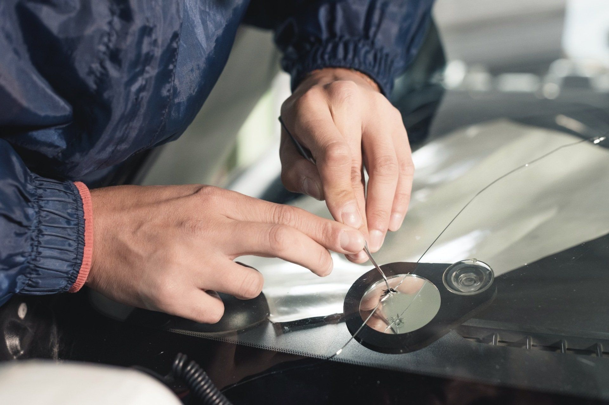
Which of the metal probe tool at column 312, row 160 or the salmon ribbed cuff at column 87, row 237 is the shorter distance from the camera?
the salmon ribbed cuff
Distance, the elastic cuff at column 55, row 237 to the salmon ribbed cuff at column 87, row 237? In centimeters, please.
About 2.1 cm apart.
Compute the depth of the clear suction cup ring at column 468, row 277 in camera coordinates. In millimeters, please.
458 mm or so.
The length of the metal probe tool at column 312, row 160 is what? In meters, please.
Looks like 0.157 m.
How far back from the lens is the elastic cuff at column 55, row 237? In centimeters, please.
It's roughly 44.7 cm from the lens.
